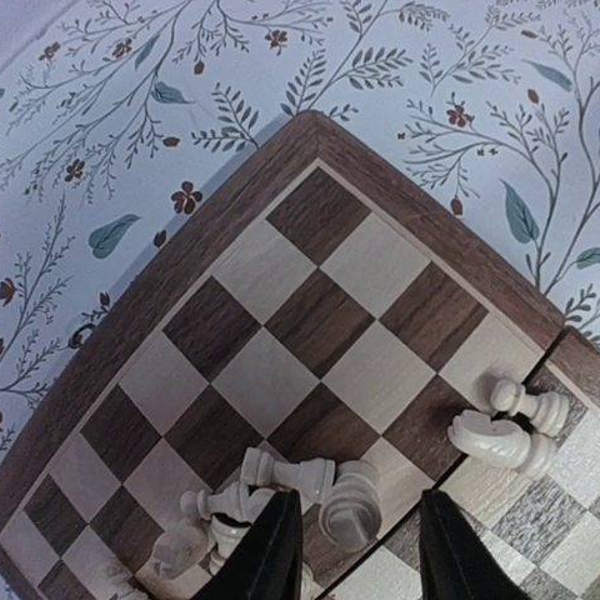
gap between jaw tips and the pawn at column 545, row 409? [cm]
around 7.8 cm
